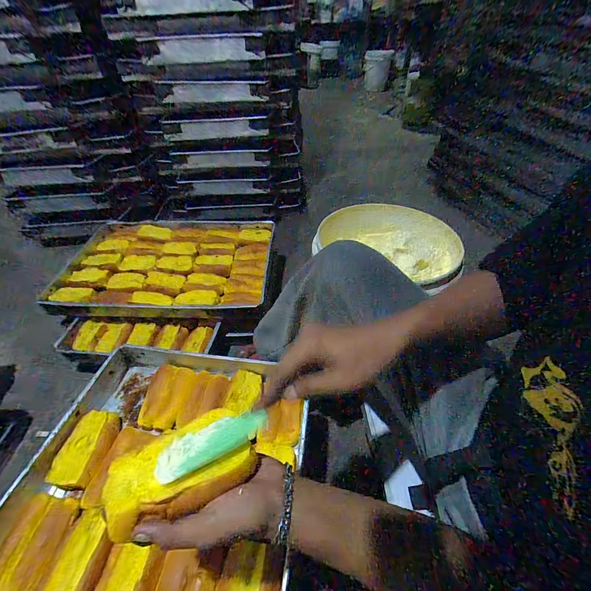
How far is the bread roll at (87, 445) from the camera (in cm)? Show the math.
Edges: (109, 411), (61, 488)
True size ~ 15.2 cm
Apparent size = sqrt((109 - 61)**2 + (488 - 411)**2) = 91 px
Focal length ~ 300 px
Distance from the camera = focal length * true size / apparent size = 300 * 15.2 / 91 = 50.1 cm
